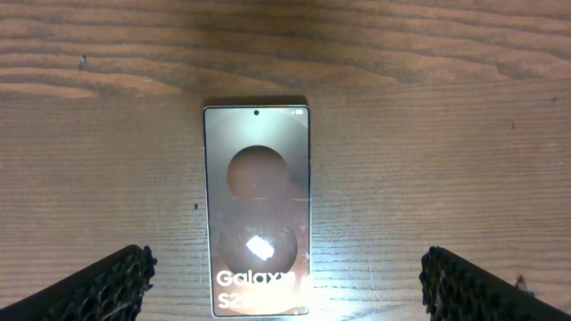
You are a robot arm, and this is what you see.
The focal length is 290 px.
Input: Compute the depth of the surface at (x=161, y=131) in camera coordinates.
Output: The surface at (x=161, y=131) lies at roughly 21 centimeters from the camera.
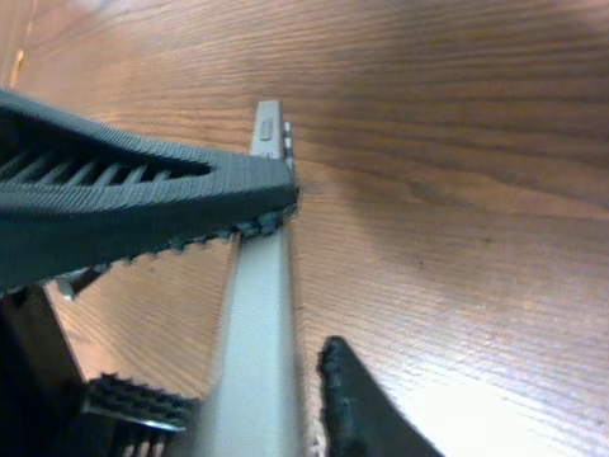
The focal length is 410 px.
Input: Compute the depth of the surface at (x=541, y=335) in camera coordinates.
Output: The surface at (x=541, y=335) lies at roughly 20 centimeters from the camera.
